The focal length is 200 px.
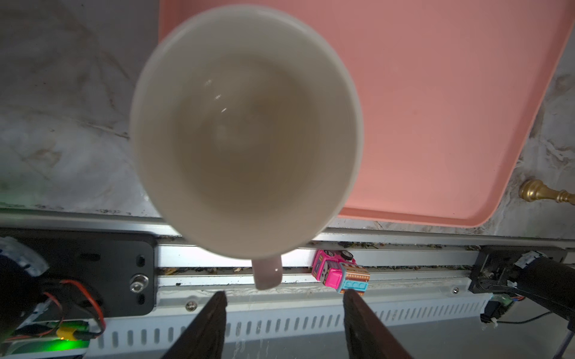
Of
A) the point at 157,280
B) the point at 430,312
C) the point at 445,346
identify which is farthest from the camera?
the point at 445,346

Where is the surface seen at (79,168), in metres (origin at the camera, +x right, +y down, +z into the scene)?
(-0.148, -0.014, 0.146)

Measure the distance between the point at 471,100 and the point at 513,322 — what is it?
40.3 cm

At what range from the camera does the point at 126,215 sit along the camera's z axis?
0.535ft

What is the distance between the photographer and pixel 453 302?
0.983 ft

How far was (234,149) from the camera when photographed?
0.490 ft

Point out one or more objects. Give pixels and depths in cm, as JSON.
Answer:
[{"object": "pink toy car", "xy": [340, 273], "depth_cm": 19.5}, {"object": "pale pink cup", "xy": [246, 130], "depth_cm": 14.8}]

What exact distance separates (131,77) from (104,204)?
0.091 m

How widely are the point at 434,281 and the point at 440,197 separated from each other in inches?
4.58

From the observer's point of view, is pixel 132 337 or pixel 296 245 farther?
pixel 132 337

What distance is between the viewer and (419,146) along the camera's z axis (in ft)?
0.700

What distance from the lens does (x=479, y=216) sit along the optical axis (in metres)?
0.258

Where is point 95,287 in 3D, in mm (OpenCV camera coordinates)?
(-150, 73, 160)

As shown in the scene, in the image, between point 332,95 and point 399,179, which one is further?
point 399,179

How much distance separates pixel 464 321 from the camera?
0.321m

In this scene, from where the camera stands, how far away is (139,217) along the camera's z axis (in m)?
0.167

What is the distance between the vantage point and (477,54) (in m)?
0.202

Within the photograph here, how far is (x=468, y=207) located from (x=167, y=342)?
0.372 meters
